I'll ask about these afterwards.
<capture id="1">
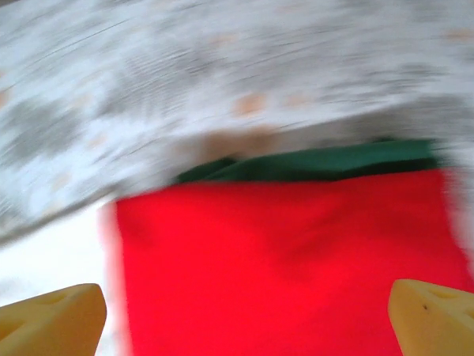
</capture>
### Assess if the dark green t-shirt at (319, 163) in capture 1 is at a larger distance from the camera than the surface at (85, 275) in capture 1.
No.

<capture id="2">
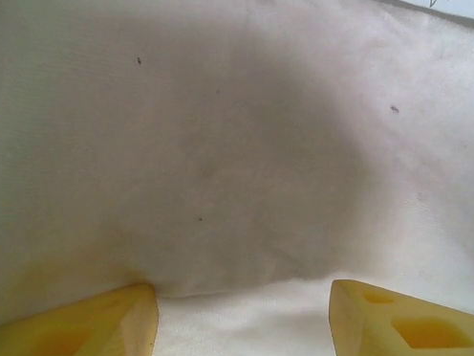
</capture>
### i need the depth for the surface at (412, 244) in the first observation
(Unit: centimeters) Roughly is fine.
22 cm.

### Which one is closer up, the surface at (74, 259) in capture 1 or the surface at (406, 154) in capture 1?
The surface at (406, 154) in capture 1.

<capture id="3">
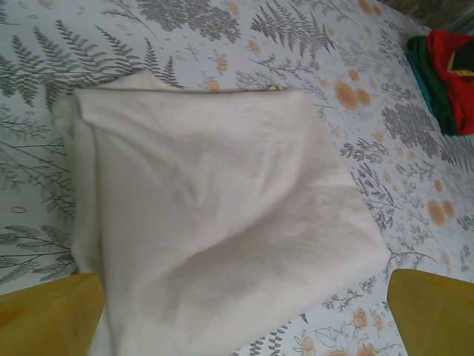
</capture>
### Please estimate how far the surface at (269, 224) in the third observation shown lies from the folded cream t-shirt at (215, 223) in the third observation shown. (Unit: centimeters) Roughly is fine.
5 cm.

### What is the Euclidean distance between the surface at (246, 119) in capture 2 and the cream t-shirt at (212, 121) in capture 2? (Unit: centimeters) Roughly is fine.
1 cm.

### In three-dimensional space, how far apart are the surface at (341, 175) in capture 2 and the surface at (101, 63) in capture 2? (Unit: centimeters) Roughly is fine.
8 cm.

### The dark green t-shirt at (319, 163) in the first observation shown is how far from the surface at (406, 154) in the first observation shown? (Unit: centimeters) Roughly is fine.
7 cm.

